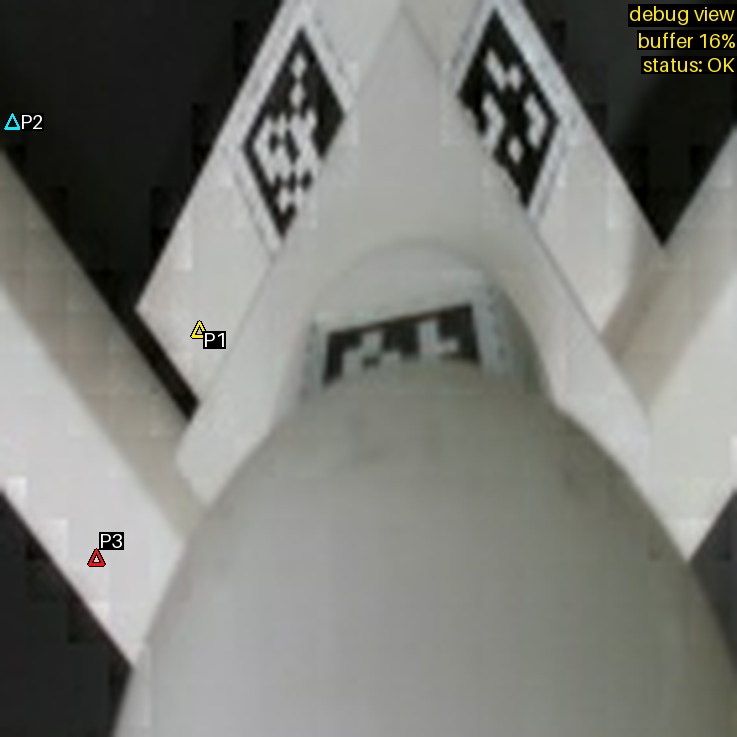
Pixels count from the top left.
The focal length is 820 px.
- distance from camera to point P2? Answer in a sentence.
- It's 18.7 cm away.
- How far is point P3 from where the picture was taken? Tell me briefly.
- Close to 17.1 cm.
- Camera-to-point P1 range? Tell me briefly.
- Depth: 18.0 cm.
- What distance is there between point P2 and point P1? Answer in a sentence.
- My estimate is 5.2 cm.
